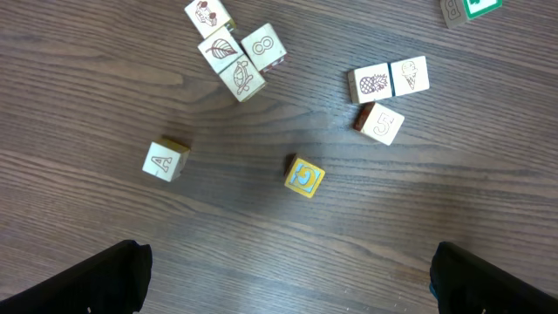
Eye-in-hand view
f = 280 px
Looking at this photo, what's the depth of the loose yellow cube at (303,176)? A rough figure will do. Roughly 27 centimeters.
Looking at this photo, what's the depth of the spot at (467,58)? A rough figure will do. Roughly 27 centimeters.
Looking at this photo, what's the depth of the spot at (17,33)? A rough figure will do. Roughly 28 centimeters.
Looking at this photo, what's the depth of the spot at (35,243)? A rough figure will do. Roughly 32 centimeters.
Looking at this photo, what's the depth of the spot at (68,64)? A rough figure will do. Roughly 28 centimeters.
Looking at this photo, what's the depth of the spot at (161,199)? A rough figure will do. Roughly 31 centimeters.
